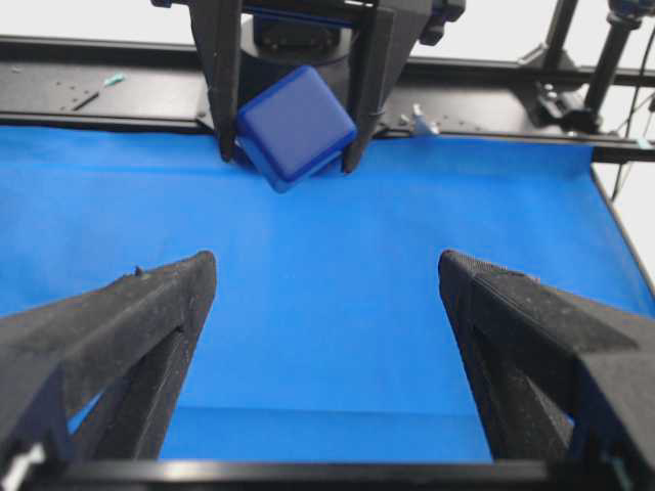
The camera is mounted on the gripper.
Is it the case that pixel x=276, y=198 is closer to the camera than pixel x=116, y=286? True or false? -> False.
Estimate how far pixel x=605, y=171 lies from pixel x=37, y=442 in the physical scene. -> About 27.0 inches.
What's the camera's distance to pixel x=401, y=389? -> Around 18.0 inches.
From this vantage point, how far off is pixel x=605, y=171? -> 26.7 inches.
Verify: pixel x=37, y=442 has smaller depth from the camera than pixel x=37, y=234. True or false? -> True.
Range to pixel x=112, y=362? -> Estimated at 4.3 inches.
